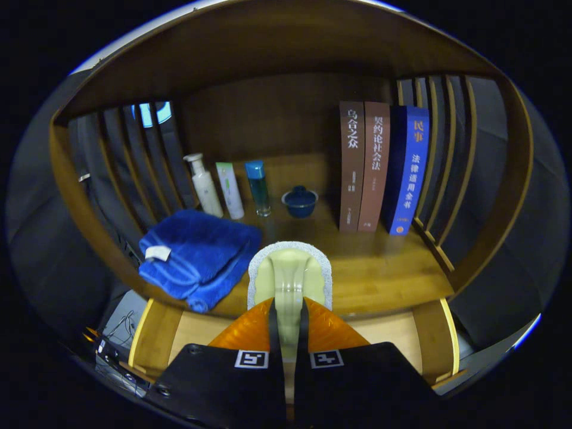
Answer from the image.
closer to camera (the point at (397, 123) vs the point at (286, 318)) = The point at (286, 318).
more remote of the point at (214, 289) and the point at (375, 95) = The point at (375, 95).
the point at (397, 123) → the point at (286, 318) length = 33 centimeters.
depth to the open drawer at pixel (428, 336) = 19 centimeters.
